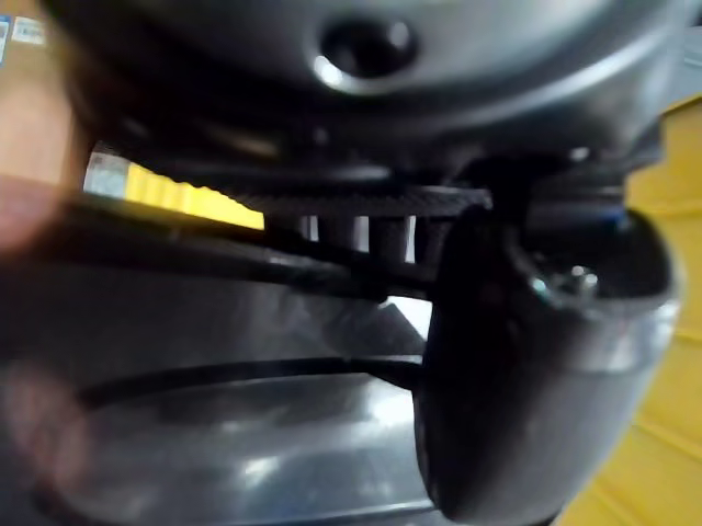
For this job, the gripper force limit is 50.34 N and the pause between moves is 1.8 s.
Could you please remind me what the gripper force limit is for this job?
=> It is 50.34 N.
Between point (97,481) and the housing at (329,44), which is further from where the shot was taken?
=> point (97,481)
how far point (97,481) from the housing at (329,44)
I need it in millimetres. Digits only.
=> 157
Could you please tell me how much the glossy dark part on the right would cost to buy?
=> I'm sorry, but the price of that part can't be told from a photo.
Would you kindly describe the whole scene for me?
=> The view is a blurry close-up filled mostly by dark, glossy parts, with a rounded grey piece across the top and a thick black piece at the right. Yellow ribbed surfaces show along the right side and through a gap on the left. Blurry skin-toned patches, possibly fingers, appear at the left edge.
